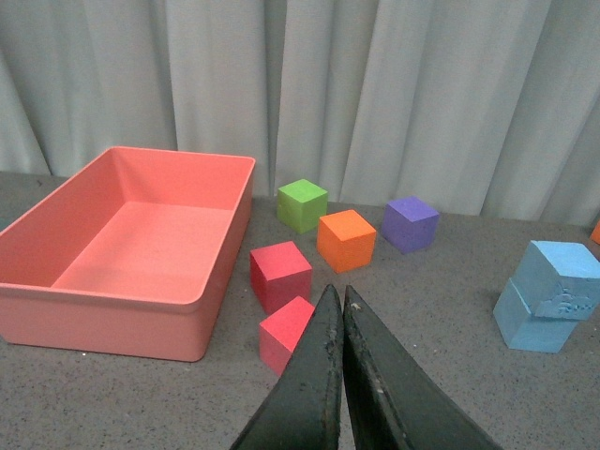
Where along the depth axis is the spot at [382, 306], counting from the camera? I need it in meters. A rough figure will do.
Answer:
The depth is 0.49 m.
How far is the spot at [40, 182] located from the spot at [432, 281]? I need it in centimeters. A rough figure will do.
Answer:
roughly 74 cm
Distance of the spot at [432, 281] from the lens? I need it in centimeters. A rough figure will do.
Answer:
Maybe 54 cm.
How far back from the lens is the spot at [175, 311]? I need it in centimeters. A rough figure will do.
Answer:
The camera is 34 cm from the spot at [175, 311].
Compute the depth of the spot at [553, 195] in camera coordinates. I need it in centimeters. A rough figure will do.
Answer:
It's about 68 cm away.
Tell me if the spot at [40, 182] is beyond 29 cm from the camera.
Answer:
yes
